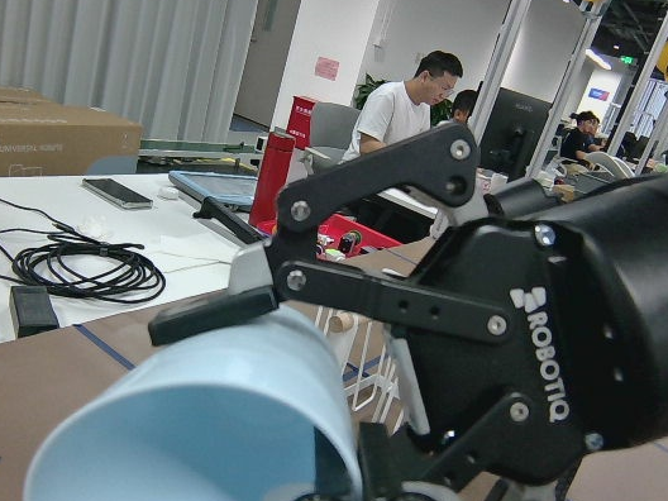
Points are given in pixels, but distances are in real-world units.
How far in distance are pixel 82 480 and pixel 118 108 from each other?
4.100 meters

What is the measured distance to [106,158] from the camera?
3021 millimetres

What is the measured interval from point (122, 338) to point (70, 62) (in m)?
3.403

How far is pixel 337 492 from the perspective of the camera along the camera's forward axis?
12.1cm

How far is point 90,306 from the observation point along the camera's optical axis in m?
0.834

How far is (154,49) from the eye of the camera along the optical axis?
3940 millimetres

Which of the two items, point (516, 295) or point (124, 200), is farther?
point (124, 200)

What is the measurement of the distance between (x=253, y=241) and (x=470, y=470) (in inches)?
42.54

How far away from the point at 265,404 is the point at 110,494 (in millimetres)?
58

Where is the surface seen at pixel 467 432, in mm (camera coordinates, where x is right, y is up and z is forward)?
(37, -51, 166)

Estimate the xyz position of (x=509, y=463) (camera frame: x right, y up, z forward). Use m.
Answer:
(0.050, -0.061, 0.171)

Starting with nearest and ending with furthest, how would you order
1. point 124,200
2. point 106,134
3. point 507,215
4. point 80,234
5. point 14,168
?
1. point 507,215
2. point 80,234
3. point 124,200
4. point 14,168
5. point 106,134

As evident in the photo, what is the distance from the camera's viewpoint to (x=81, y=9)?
3.451m

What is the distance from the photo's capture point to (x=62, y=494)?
0.499 feet

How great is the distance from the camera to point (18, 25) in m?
3.194

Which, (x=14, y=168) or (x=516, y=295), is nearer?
(x=516, y=295)

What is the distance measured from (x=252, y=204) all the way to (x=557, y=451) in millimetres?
1228

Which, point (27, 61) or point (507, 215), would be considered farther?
point (27, 61)

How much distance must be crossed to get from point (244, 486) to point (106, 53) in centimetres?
398.9

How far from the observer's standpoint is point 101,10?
355.4 centimetres

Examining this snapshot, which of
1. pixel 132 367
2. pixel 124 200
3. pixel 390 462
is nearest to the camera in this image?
pixel 390 462

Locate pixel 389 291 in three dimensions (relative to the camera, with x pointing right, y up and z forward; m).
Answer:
(0.015, -0.011, 0.160)

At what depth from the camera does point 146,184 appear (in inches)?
55.96
